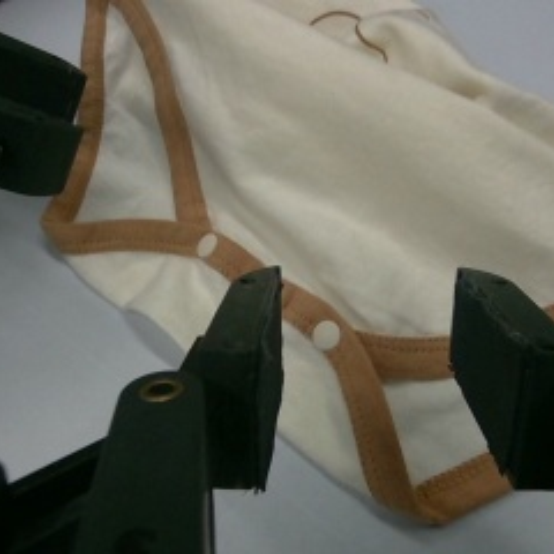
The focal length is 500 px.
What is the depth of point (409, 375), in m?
0.150
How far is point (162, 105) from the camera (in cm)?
19.4
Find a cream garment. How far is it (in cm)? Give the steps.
Position in the image: (301, 146)
Edge pixels: (281, 429), (494, 78)
Apparent span = √((494 − 281)² + (429 − 78)²) = 411 px
True span ≈ 12.4 cm
Distance = focal length × true span / apparent span = 500 × 12.4 / 411 = 15.1 cm
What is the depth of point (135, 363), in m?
0.161
